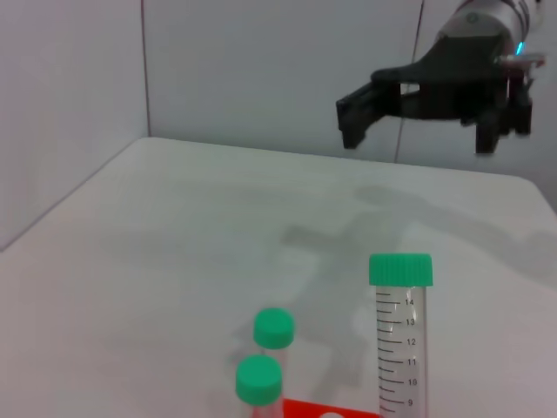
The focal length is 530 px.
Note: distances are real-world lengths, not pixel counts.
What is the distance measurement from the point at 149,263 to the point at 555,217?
1.627 ft

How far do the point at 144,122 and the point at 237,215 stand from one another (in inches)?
10.99

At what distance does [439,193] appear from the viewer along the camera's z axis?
0.700 meters

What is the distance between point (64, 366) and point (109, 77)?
39.5cm

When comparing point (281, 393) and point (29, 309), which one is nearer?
point (281, 393)

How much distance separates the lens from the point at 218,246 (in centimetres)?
54.2

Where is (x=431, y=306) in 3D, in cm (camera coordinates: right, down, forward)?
(14.3, 8.6, 48.0)

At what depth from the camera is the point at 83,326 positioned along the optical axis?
1.389 feet

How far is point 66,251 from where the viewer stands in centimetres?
51.5

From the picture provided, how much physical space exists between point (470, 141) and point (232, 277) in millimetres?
463

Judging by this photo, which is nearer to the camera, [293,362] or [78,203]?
[293,362]

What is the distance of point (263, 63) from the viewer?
74.7cm

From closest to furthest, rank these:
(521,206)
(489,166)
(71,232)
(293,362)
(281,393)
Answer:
(281,393) → (293,362) → (71,232) → (521,206) → (489,166)

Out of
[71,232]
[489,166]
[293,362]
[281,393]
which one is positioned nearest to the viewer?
[281,393]

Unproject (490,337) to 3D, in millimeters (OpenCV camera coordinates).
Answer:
(182, 106, 448)

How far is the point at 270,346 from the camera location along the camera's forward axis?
0.850 feet

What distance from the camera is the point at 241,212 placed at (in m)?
0.611

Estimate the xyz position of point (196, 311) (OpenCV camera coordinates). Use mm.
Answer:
(-65, 85, 450)

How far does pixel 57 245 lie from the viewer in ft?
1.716

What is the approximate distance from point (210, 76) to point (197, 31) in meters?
0.062

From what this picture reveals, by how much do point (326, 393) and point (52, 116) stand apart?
39.1cm

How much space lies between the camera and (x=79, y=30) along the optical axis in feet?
1.889

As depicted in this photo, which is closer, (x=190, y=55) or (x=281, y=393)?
(x=281, y=393)
